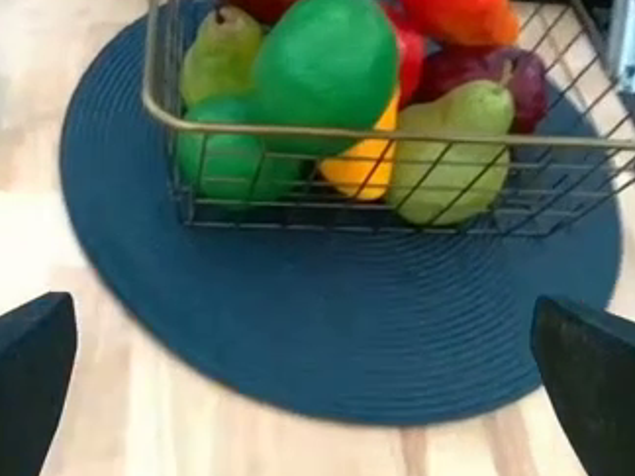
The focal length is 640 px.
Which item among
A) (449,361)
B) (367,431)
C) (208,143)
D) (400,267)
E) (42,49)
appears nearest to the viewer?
(208,143)

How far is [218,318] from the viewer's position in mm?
348

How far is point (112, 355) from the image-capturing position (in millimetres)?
326

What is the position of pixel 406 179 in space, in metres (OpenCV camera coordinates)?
(0.047, -0.032, 0.353)

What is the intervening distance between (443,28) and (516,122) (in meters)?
0.078

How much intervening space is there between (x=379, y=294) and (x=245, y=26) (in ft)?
0.576

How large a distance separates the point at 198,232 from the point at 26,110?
0.150 m

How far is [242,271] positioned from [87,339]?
9.5 centimetres

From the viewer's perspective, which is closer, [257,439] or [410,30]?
[257,439]

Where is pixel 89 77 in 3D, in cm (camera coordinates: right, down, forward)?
(-16.0, -11.3, 42.6)

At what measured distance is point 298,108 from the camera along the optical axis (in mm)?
290

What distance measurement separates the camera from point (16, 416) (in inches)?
3.24

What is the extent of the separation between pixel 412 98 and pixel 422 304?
0.435 feet

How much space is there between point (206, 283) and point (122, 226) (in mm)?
62

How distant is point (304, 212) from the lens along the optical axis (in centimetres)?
40.1

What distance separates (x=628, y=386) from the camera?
0.089 m

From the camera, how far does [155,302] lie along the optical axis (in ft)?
1.130

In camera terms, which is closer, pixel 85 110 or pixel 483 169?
pixel 483 169

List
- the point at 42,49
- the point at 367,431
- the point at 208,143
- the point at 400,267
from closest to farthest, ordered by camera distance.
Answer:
1. the point at 208,143
2. the point at 367,431
3. the point at 400,267
4. the point at 42,49

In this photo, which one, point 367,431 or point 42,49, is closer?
point 367,431

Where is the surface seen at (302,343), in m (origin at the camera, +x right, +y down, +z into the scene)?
(-0.009, 0.058, 0.351)

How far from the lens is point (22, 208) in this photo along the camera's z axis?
361 millimetres

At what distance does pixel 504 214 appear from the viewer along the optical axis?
0.436 m
